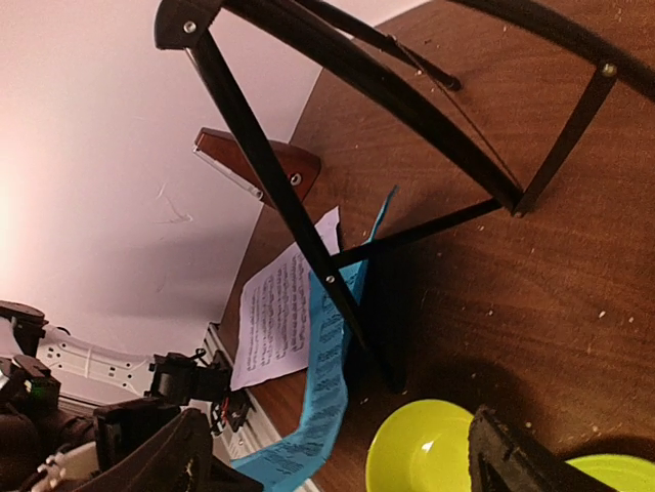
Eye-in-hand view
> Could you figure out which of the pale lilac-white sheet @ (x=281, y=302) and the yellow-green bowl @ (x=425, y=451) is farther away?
The pale lilac-white sheet
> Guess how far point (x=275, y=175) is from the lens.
About 16.3cm
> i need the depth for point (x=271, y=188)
About 16.7cm
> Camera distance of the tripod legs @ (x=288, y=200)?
About 17.2cm
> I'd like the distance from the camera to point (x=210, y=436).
About 9.5cm
